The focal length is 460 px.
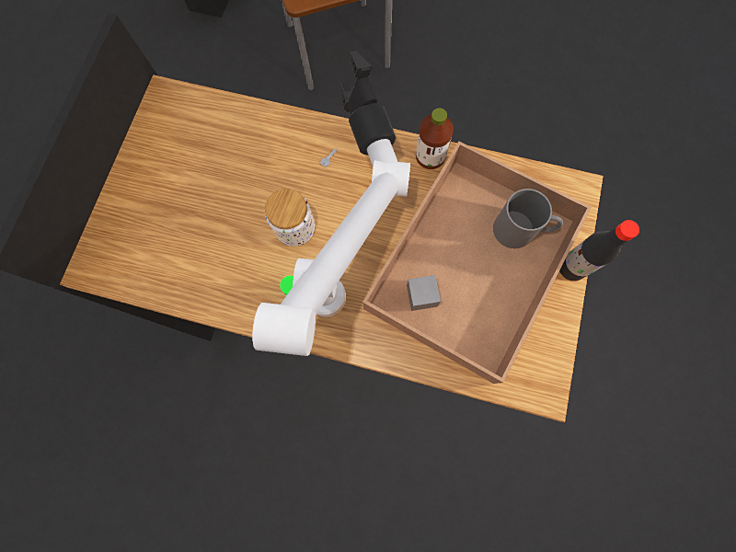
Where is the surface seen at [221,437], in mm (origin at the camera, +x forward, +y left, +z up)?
(1806, 571, -628)

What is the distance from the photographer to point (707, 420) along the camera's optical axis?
178.3cm

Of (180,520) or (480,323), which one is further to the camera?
(180,520)

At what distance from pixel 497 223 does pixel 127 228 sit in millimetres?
803

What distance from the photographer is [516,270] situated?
97.9 cm

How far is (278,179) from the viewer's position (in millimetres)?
1049

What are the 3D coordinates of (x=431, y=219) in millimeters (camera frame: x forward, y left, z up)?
(1013, -137, 123)

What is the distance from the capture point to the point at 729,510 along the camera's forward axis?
1.70m

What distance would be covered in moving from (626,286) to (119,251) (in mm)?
1853

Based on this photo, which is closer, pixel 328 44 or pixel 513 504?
pixel 513 504

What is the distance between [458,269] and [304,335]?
1.627 ft

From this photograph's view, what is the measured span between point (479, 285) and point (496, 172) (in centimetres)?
24.7

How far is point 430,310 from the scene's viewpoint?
0.96 metres

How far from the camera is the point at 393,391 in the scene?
72.30 inches

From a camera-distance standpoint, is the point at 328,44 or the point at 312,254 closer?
the point at 312,254

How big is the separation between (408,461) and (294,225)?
47.88 inches

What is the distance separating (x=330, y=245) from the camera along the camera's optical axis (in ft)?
2.30

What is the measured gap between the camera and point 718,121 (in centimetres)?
210.7

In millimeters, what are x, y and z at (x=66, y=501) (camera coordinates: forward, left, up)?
(1759, 1141, -855)

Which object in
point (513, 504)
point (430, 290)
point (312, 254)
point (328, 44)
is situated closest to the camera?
point (430, 290)

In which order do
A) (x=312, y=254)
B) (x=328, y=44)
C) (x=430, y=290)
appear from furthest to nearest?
(x=328, y=44) > (x=312, y=254) > (x=430, y=290)

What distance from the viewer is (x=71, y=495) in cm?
176.5

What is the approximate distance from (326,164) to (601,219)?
1.45 m
